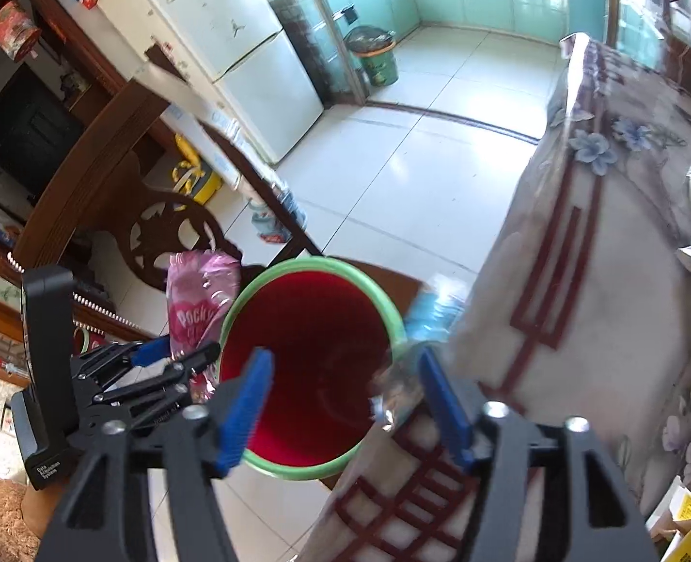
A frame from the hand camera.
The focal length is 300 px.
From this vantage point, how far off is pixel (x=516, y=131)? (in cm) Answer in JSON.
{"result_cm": 110.5}

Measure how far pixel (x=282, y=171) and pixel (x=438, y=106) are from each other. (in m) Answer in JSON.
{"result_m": 0.903}

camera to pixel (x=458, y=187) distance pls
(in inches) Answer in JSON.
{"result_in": 43.0}

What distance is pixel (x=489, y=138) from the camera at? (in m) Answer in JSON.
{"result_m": 1.138}

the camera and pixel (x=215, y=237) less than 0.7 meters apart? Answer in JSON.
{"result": true}

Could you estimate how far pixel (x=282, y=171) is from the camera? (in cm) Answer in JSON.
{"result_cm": 147.7}

